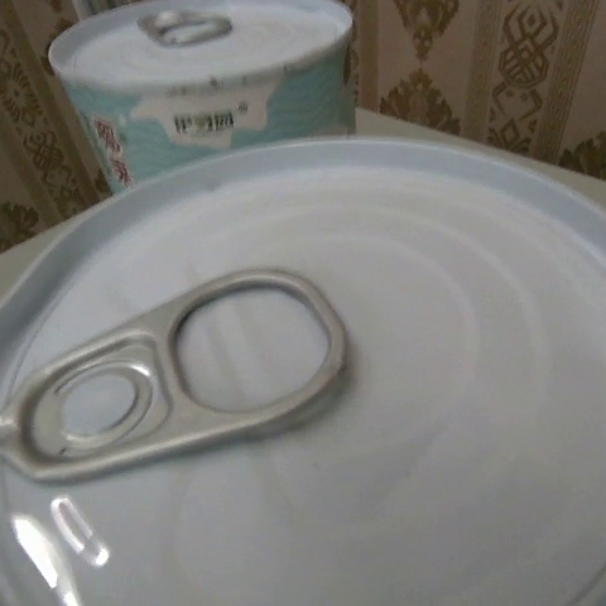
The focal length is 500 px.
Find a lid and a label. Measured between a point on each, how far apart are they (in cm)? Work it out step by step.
Lid: pixel (168, 43), depth ≈ 12.4 cm
Label: pixel (205, 119), depth ≈ 10.5 cm
Gap in the image plane ≈ 3.1 cm
Depth gap = 12.4 − 10.5 = 1.9 cm
Total distance = √(gap in the image plane² + depth gap²) = √(3.1² + 1.9²) = 3.6 cm
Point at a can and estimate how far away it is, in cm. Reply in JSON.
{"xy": [173, 82], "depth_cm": 10.0}
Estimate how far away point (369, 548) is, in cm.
5.0
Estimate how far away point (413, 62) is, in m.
0.336
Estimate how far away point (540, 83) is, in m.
0.292
